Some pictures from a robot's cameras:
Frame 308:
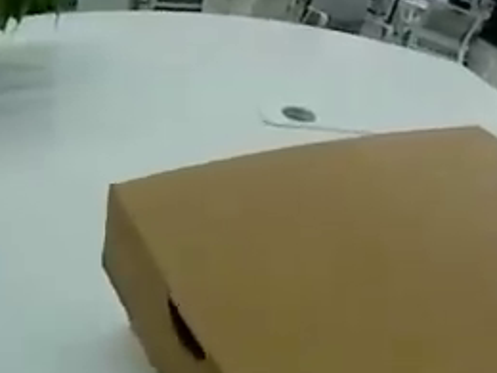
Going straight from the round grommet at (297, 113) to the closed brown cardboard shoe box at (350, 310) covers 376 millimeters.
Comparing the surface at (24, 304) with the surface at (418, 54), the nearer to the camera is the surface at (24, 304).
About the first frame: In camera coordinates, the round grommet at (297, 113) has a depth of 473 millimeters.
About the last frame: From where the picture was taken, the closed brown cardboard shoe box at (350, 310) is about 119 millimeters away.
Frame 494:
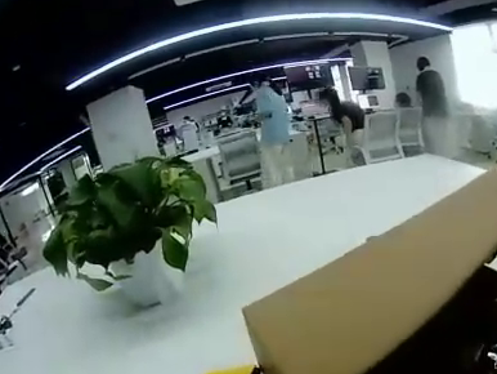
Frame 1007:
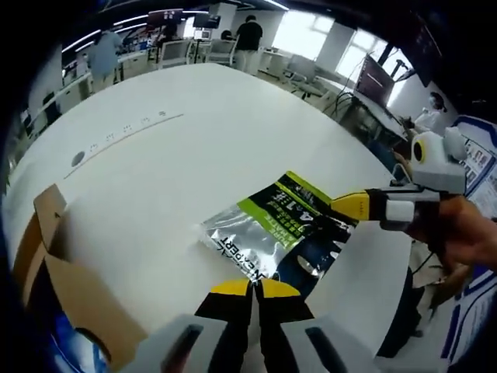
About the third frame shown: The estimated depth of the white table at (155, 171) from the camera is 197 millimeters.
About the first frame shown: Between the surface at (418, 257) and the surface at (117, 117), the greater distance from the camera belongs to the surface at (117, 117).
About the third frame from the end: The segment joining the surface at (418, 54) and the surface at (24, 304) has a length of 1068 millimeters.
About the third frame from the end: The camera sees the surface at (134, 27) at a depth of 730 millimeters.
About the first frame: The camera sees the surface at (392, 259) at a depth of 142 millimeters.
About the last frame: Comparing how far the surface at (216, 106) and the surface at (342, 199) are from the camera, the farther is the surface at (216, 106).
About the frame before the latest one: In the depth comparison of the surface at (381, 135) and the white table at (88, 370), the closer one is the white table at (88, 370).
